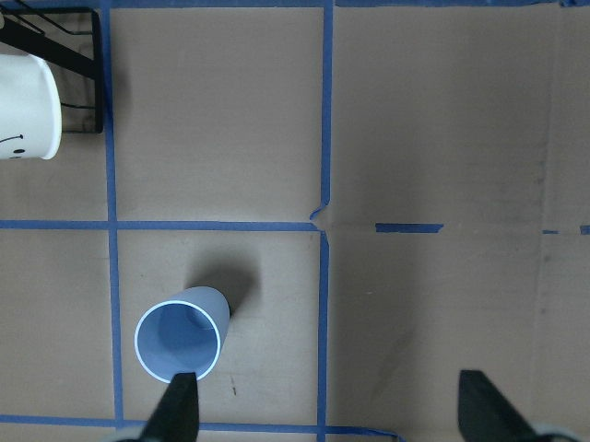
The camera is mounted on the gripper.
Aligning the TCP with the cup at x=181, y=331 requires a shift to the left.
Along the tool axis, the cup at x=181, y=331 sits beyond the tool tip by 0.299 metres.
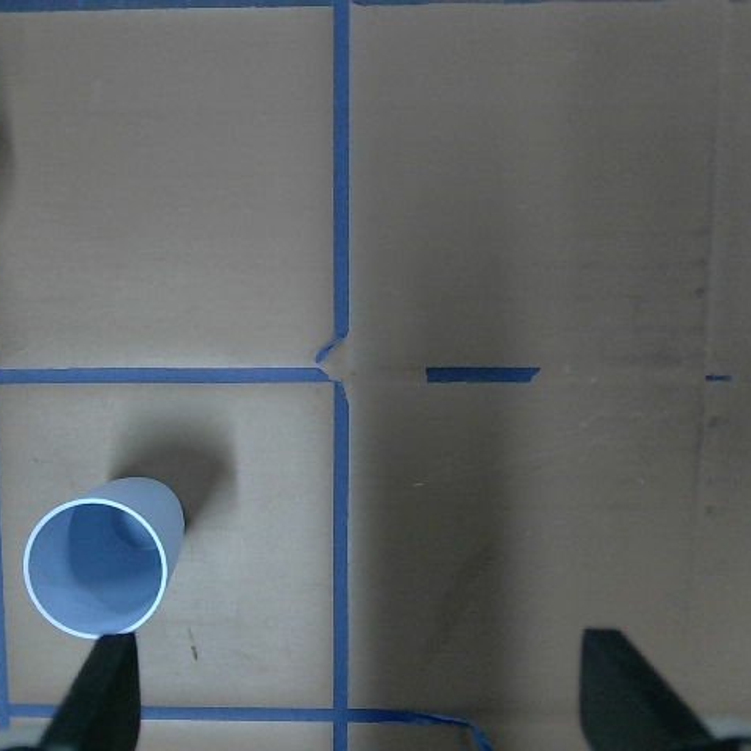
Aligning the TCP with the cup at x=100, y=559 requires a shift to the left.
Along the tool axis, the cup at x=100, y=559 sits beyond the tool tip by 0.300 metres.
